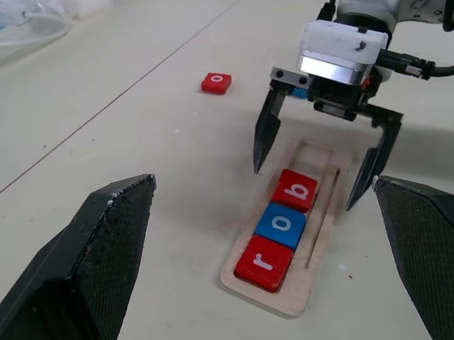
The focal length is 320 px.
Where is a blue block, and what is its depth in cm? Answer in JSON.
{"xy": [281, 223], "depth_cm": 23.5}
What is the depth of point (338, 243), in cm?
23.0
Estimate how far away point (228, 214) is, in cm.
24.2
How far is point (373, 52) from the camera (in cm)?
17.9
